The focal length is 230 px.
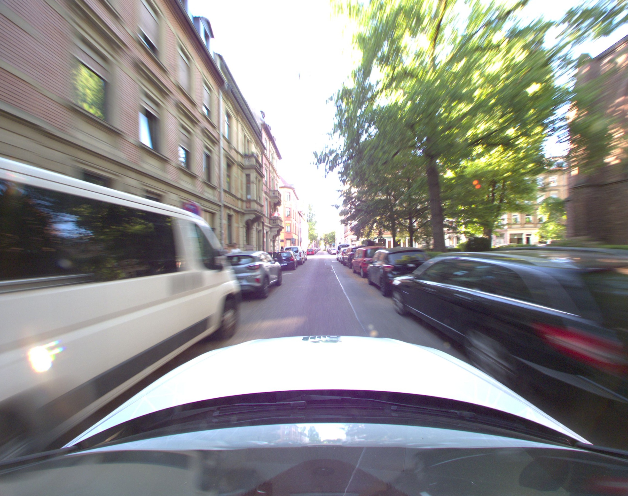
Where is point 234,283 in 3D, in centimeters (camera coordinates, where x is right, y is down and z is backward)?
(-159, 68, -442)

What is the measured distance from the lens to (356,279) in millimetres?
11265

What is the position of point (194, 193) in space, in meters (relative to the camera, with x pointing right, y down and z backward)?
(-6.05, -2.57, -11.50)

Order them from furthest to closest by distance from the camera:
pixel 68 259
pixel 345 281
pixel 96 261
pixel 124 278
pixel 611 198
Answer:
1. pixel 611 198
2. pixel 345 281
3. pixel 124 278
4. pixel 96 261
5. pixel 68 259

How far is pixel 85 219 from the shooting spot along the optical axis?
1.83m

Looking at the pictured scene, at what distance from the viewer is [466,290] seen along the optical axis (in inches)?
121

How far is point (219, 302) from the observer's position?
3.79 metres

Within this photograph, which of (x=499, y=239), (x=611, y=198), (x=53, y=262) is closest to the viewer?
(x=53, y=262)

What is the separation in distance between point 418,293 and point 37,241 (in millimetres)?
4762

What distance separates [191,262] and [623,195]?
23.1 metres

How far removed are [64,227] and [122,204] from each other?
579mm

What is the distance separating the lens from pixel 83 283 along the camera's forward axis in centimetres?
175

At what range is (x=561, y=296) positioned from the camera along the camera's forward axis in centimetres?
206

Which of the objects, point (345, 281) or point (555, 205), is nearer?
point (345, 281)

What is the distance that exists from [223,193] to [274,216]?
52.1ft

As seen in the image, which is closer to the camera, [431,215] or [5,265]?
[5,265]

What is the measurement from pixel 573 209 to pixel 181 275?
75.5 ft

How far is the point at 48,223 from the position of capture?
5.16 feet

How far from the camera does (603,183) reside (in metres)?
15.1

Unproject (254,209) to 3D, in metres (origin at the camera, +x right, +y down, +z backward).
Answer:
(-5.05, -2.88, -18.65)

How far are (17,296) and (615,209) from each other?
24.2 m

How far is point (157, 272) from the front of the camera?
8.15 feet

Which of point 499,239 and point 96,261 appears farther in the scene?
point 499,239
